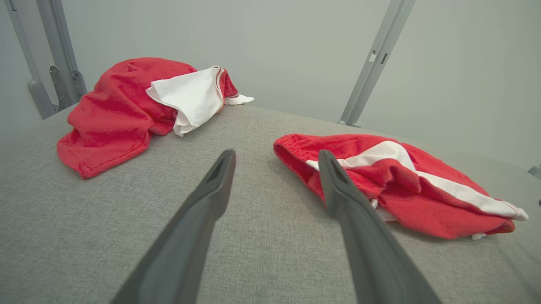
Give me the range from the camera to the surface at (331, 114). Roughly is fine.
78 centimetres

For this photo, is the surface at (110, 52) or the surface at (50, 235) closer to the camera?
the surface at (50, 235)

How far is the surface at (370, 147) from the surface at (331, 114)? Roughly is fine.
58 centimetres

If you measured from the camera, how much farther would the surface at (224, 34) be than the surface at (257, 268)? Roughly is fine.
46 centimetres

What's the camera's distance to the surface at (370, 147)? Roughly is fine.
23 centimetres

